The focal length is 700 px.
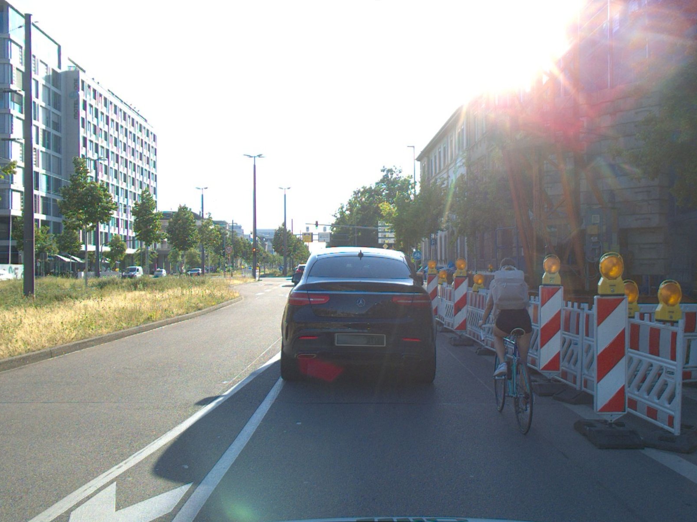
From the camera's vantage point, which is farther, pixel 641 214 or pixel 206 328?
pixel 206 328

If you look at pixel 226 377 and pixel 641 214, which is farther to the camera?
pixel 641 214

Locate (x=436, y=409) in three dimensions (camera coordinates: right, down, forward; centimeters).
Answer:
(97, 156, 772)

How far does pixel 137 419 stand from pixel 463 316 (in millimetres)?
8429

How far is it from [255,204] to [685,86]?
63687 millimetres

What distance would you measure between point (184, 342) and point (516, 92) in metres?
8.14

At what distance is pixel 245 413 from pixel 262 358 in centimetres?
392

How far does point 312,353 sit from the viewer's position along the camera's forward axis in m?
8.27

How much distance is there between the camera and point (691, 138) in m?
10.7

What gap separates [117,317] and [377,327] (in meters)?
11.3

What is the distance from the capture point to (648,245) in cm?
1492

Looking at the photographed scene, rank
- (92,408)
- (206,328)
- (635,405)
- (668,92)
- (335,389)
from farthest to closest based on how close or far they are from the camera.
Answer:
1. (206,328)
2. (668,92)
3. (335,389)
4. (92,408)
5. (635,405)

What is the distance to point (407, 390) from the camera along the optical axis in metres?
8.57

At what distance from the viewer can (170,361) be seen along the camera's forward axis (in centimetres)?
1090

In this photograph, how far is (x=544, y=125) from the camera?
14.4 m

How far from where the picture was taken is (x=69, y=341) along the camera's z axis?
40.6 ft

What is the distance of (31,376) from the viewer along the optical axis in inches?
374

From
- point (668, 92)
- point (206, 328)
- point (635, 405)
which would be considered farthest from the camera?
point (206, 328)

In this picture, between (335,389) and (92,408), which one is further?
(335,389)

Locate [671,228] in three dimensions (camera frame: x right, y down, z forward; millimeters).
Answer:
(8042, -769, 17233)

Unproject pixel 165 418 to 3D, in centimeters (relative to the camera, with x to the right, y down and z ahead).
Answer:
(-180, 148, 701)

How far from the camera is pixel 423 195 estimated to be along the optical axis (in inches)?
1602

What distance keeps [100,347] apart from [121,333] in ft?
4.32
